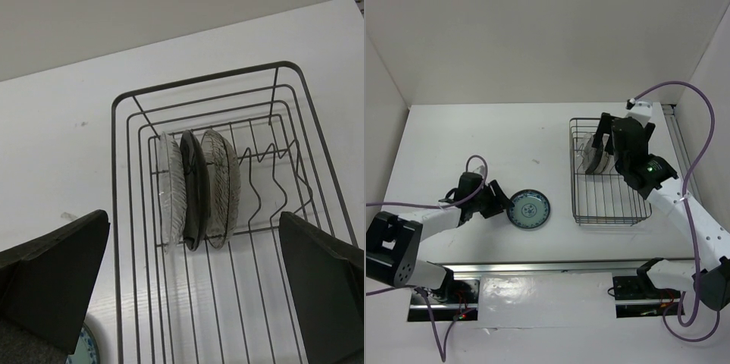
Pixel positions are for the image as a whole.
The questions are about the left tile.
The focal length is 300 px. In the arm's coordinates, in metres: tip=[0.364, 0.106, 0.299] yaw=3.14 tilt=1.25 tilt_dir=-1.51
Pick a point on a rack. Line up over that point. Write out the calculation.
Rack: pixel (205, 79)
Going straight down, the gripper lands at: (236, 267)
Offset right in the picture ≈ -0.023 m
Offset up in the picture ≈ 0.226 m
Picture right, in the arm's axes = (cos(yaw), sin(yaw)) = (cos(3.14), sin(3.14)) = (-1.000, 0.002)
Picture up, in the arm's axes = (-sin(yaw), cos(yaw)) = (-0.002, -1.000)
Move = offset right * picture right + offset up * picture up = -0.023 * (-1.000, 0.002) + 0.226 * (-0.002, -1.000) = (0.023, -0.226) m
Target = tip + move = (0.364, 0.106) + (0.023, -0.226) = (0.387, -0.120) m
Distance to move = sqrt(0.023^2 + (-0.226)^2) = 0.227 m
Lined up to begin with (within 0.02 m)? 0.227 >= 0.02, so no
